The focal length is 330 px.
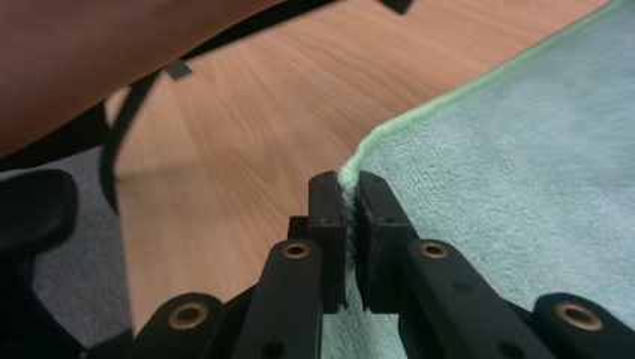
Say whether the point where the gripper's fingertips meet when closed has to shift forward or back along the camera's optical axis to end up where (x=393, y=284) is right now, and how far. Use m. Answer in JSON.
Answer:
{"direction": "back", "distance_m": 0.041}

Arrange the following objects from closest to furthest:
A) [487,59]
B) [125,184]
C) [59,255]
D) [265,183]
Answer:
[265,183] < [125,184] < [487,59] < [59,255]

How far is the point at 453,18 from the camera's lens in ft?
1.051

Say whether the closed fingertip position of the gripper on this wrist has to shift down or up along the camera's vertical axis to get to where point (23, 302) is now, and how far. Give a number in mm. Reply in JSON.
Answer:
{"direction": "down", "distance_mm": 96}

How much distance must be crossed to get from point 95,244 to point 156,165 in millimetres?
966

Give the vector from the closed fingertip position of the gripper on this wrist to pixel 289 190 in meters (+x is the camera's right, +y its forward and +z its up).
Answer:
(-0.026, 0.092, -0.001)

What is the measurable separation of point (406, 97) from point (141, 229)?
20.6cm

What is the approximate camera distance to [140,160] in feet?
0.823

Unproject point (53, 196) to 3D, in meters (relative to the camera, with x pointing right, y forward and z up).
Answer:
(-0.214, 0.262, -0.014)

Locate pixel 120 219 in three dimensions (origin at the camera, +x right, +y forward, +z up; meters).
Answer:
(-0.130, 0.214, -0.027)

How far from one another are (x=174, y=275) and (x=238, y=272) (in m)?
0.037

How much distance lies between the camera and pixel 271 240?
183 mm

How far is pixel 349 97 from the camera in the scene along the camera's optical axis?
0.260 meters

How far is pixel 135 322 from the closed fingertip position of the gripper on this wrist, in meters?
0.131

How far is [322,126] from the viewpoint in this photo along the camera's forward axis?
242mm

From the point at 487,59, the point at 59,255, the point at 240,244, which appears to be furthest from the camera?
the point at 59,255

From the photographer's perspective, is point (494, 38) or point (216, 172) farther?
point (494, 38)

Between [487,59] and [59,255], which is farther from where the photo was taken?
[59,255]

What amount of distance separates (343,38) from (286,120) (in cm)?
13.5

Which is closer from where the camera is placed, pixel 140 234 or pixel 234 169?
pixel 140 234

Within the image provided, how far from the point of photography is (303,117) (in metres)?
0.253

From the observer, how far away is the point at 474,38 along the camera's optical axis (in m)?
0.290

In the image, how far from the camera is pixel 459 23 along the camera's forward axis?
0.312 metres

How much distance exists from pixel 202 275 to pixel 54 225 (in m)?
0.157

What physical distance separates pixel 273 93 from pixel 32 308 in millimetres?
276

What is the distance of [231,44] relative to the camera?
36.7cm

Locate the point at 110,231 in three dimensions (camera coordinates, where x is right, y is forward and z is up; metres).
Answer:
(-0.655, 1.024, -0.165)
